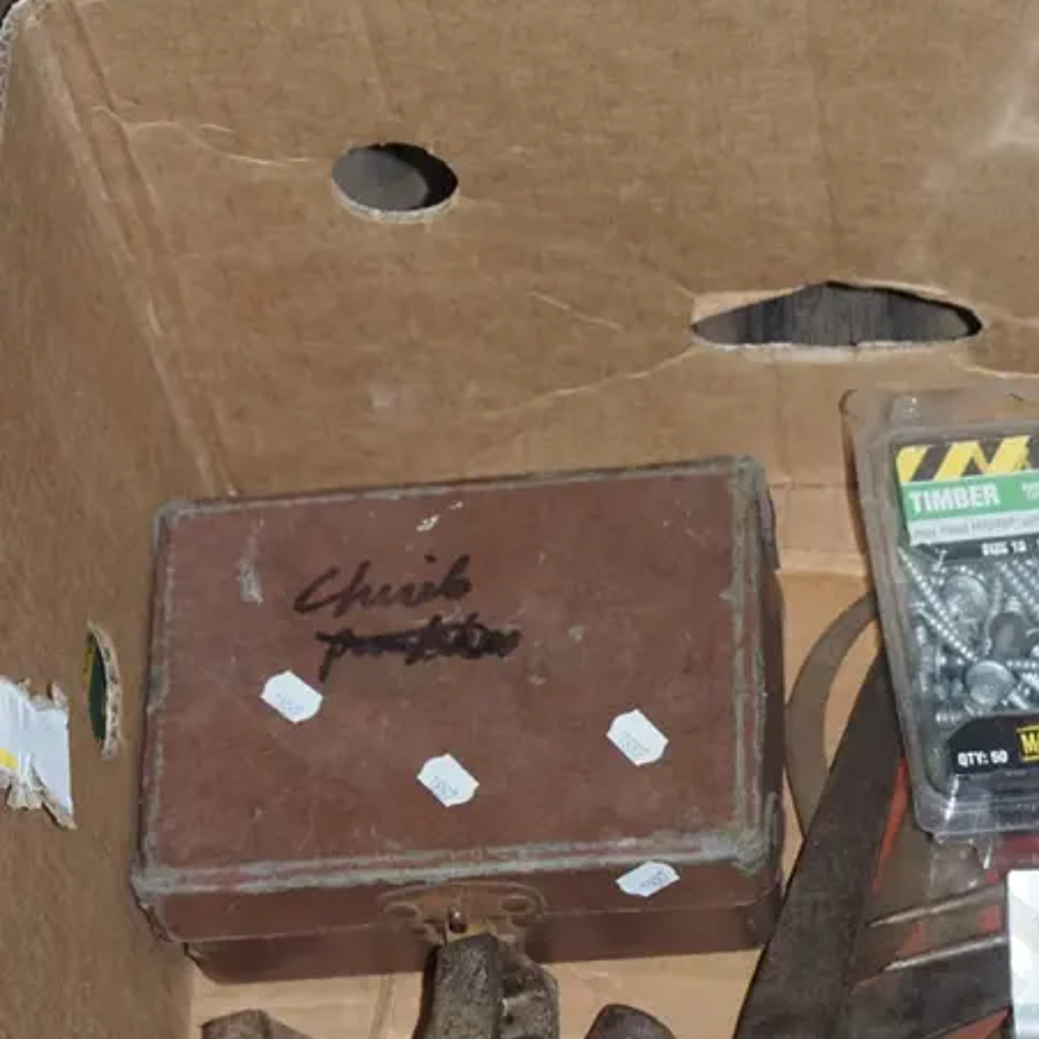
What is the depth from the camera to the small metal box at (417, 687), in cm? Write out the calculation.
Edge pixels: (142, 720), (782, 720)
Physical span across the view ≈ 19.0 cm
Span in pixels = 782 - 142 = 640 px
Focal length ≈ 3940 px
Distance = focal length · physical span / span in pixels = 3940 · 19.0 / 640 = 117.0 cm
